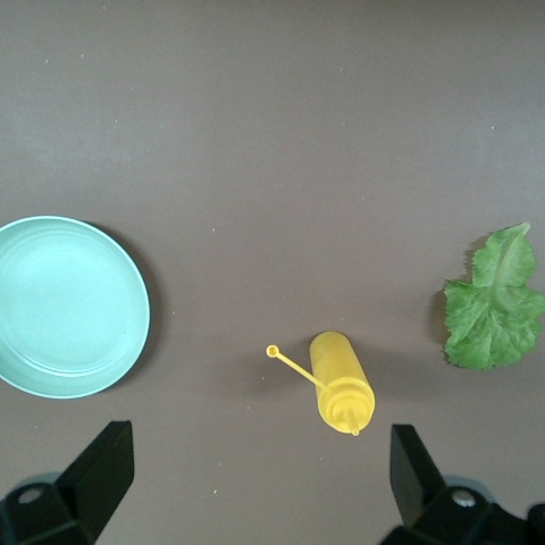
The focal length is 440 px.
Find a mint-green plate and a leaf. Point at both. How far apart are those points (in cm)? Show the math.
Mint-green plate: at (56, 309), depth ≈ 48.1 cm
Leaf: at (494, 312), depth ≈ 48.1 cm
Offset in the image plane ≈ 48.2 cm
Depth offset = 48.1 - 48.1 = 0.0 cm
Straight-line distance = √(offset in the image plane² + depth offset²) = √(48.2² + 0.0²) = 48.2 cm
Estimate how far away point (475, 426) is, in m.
0.518
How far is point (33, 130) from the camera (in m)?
0.456
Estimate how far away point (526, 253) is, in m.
0.462
